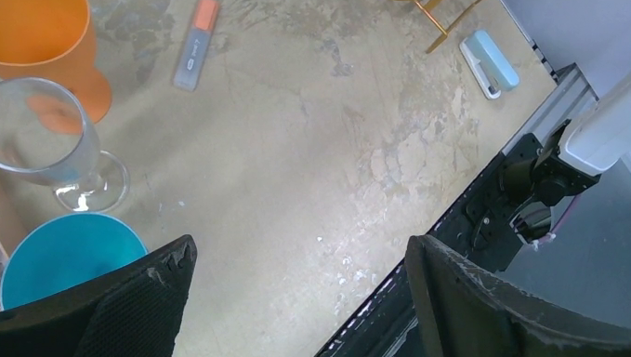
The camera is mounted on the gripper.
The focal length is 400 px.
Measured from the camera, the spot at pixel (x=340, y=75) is 53.9 centimetres away.
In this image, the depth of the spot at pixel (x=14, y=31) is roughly 32.2 centimetres.
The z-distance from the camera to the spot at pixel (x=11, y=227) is 34.7 centimetres.
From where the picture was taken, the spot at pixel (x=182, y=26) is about 47.3 centimetres away.
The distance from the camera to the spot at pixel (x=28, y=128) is 24.1 centimetres.
